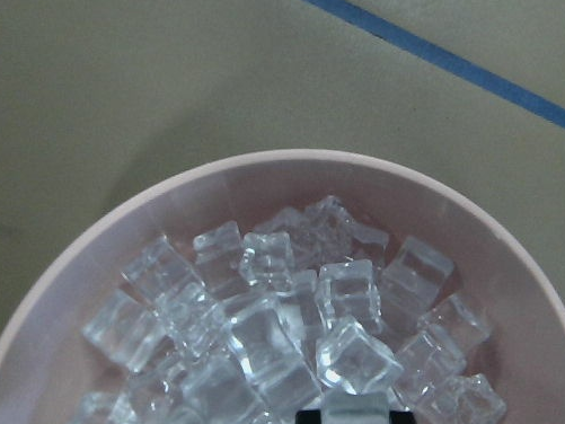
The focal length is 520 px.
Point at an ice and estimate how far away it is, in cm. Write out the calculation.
Location: (355, 362)
Endpoints: (324, 338), (385, 390)
Apparent size = sqrt((385 - 324)^2 + (390 - 338)^2) = 80 px
Physical size: about 3.2 cm
Depth = focal length * physical size / apparent size = 520 * 3.2 / 80 = 20.8 cm
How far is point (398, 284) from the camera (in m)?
0.215
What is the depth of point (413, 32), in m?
0.282
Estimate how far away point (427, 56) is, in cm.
28.2
